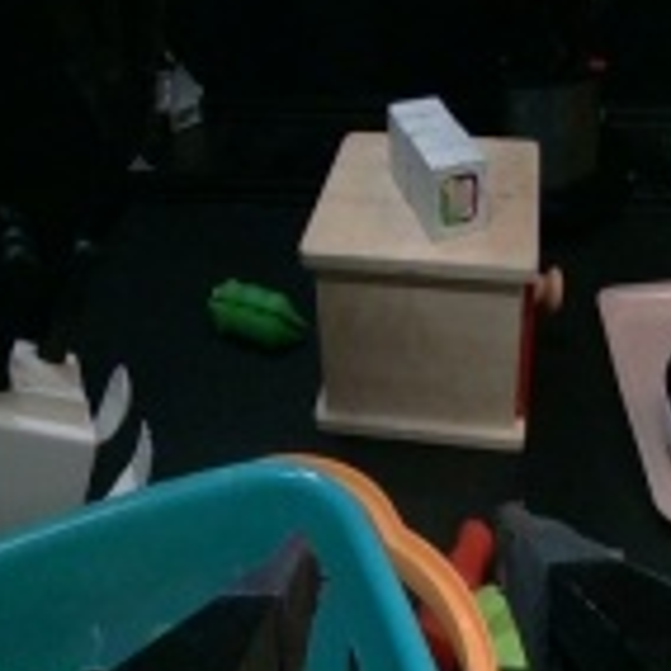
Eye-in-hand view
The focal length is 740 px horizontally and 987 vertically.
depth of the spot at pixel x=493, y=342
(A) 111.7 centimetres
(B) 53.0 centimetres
B

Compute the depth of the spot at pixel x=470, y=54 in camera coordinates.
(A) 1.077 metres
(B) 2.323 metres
A

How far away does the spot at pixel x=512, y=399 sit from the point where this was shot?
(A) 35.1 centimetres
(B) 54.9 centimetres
B

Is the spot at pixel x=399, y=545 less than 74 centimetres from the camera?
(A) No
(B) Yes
B

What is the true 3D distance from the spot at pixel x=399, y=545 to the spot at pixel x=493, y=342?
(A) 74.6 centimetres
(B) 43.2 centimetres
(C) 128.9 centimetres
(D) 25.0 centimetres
D

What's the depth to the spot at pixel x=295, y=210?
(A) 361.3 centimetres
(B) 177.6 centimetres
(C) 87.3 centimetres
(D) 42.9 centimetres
C

